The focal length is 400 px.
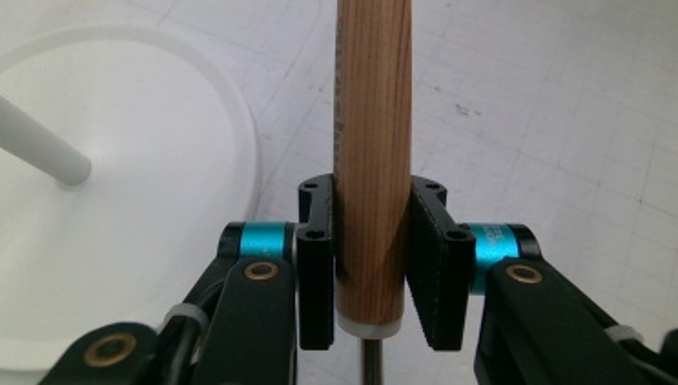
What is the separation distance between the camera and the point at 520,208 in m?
0.226

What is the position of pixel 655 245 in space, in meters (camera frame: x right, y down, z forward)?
(0.174, 0.029, 0.220)

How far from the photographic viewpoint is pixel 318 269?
0.070m

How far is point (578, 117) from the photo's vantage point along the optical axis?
24.6 cm

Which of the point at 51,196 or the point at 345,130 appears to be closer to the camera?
the point at 345,130

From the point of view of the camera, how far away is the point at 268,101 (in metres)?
0.248

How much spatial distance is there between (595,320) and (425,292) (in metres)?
0.028

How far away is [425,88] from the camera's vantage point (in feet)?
0.827

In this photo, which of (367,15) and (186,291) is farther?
(186,291)

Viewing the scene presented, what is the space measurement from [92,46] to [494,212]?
0.270 m

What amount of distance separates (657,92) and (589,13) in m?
0.069

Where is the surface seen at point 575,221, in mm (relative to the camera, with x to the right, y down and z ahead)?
(132, 16, 224)

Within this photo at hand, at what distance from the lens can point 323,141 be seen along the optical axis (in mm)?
239

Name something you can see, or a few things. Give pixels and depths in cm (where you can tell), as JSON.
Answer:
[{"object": "thin metal shank", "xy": [369, 382]}, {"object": "wooden handle", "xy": [372, 135], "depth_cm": 8.2}]

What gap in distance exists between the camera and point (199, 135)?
0.750 ft

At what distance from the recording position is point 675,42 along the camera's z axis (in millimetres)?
265

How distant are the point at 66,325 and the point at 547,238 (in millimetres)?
256

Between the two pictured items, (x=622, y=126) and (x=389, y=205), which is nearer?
(x=389, y=205)
